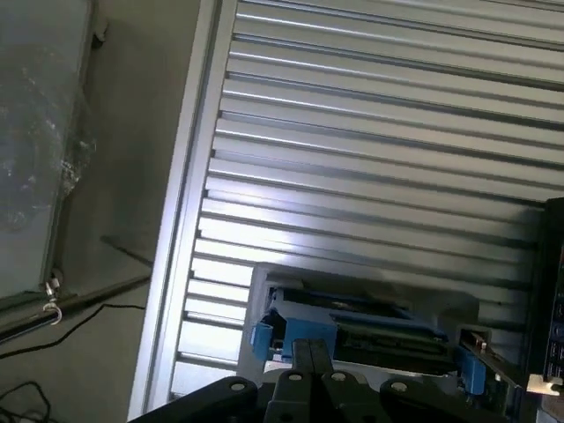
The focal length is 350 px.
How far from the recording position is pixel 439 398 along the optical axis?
3.95 inches

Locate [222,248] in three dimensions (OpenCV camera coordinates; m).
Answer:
(-0.057, 0.032, 0.337)

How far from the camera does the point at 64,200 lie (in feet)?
3.932

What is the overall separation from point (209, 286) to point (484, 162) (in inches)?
11.52

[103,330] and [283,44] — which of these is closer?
[283,44]

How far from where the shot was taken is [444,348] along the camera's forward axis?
179mm

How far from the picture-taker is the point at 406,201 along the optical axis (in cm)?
33.4

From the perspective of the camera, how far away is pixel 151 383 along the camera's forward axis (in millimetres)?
337

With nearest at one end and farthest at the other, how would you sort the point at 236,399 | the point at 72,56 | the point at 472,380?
the point at 236,399 < the point at 472,380 < the point at 72,56

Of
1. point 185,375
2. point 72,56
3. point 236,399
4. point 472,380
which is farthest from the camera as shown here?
point 72,56

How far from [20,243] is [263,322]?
1.201m

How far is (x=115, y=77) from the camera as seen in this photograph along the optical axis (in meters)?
1.240

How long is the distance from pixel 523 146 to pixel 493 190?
5.3 cm

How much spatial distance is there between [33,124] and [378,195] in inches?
43.58

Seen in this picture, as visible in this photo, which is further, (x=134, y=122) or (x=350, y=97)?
(x=134, y=122)

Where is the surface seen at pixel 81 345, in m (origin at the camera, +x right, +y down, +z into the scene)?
(-0.692, 0.451, 1.189)

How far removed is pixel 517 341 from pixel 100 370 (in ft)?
4.171

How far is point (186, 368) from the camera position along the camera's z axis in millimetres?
331

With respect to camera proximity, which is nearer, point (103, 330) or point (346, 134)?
point (346, 134)

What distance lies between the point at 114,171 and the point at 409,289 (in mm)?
1159

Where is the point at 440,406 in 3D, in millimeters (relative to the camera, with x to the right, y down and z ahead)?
(45, 54, 96)

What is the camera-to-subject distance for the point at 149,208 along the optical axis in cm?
120.0

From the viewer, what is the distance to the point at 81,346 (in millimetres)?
1189
